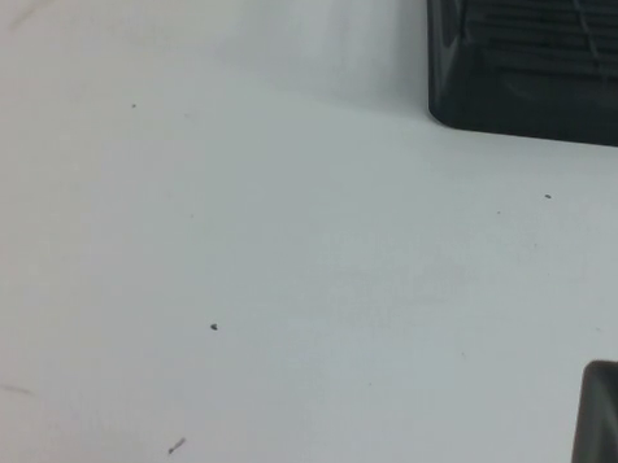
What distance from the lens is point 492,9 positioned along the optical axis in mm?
441

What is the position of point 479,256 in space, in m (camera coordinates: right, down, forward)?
(0.071, 0.010, 0.326)

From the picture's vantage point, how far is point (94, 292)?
316mm

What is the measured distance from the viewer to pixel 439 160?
14.79 inches

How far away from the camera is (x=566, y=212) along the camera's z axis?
346 millimetres

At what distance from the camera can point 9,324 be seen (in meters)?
0.306

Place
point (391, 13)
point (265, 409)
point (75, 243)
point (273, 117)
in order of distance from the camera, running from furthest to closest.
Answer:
point (391, 13) > point (273, 117) > point (75, 243) > point (265, 409)

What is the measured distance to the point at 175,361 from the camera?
28.9 centimetres

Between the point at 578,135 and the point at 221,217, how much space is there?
180 millimetres

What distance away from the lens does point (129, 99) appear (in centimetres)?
41.4

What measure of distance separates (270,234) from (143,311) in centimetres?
6.4

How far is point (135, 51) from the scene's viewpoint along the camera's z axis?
0.448 metres

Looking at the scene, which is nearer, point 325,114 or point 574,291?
point 574,291

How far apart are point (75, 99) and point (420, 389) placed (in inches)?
9.57

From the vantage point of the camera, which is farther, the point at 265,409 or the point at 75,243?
the point at 75,243

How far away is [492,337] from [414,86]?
0.177 metres

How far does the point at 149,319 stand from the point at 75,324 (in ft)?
0.090

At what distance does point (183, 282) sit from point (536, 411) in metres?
0.144

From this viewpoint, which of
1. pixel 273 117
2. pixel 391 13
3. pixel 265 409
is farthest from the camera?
pixel 391 13

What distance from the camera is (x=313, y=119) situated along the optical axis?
400mm

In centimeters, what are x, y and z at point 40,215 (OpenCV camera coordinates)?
(-11.5, -0.7, 35.1)

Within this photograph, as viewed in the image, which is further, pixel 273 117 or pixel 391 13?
pixel 391 13

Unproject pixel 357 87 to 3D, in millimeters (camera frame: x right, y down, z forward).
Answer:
(26, -77, 422)
